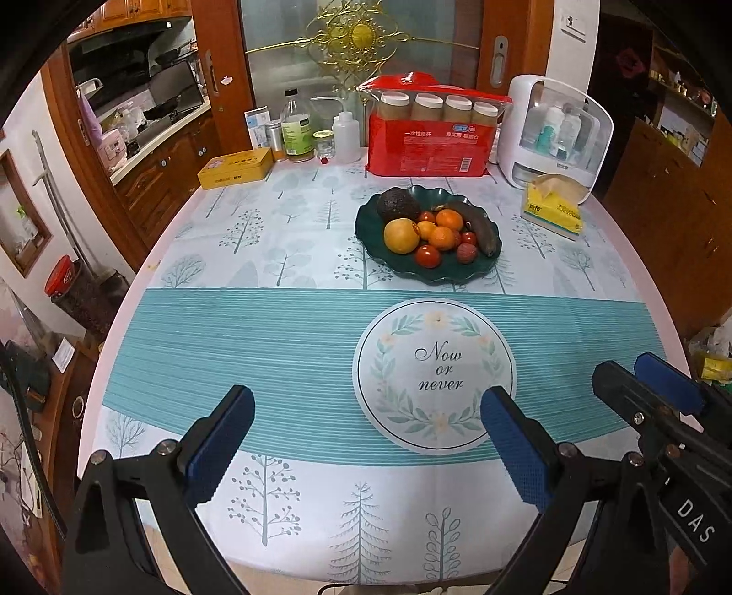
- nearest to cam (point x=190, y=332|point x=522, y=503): point x=522, y=503
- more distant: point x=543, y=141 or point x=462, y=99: point x=543, y=141
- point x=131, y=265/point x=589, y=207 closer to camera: point x=589, y=207
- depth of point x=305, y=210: 500 millimetres
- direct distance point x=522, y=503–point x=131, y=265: 1601 millimetres
